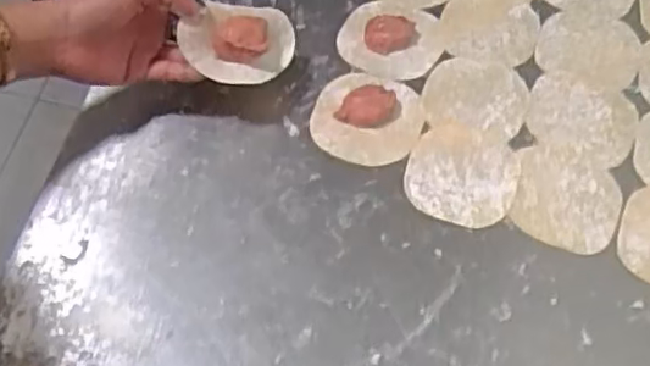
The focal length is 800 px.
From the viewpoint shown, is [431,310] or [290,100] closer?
[431,310]

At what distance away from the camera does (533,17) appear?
0.659 meters

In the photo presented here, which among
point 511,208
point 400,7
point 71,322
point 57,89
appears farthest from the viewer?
point 57,89

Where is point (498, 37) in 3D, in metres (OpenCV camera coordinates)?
(0.137, -0.117, 0.645)

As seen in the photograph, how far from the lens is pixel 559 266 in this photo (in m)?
0.556

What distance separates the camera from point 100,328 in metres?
0.516

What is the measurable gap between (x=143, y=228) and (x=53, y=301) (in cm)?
7.7

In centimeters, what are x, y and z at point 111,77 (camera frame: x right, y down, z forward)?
(-14.6, -7.2, 53.4)

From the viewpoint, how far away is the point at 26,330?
510 mm

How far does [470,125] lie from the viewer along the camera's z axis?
607mm

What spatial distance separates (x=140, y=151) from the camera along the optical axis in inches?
22.54

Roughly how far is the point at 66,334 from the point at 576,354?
1.067 feet

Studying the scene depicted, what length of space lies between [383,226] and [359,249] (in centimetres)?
2.6

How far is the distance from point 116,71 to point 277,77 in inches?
4.93

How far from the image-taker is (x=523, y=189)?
0.582 meters

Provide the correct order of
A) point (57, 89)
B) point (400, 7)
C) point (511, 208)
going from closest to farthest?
point (511, 208) < point (400, 7) < point (57, 89)

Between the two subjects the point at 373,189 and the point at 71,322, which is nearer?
the point at 71,322

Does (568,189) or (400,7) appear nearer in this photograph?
(568,189)

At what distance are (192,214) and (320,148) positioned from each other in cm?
10.8

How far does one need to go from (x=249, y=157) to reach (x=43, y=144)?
3.092 ft

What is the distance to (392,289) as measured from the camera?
0.540m

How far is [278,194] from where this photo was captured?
0.565 meters

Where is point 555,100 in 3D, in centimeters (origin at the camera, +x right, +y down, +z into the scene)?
(17.5, -6.3, 62.5)
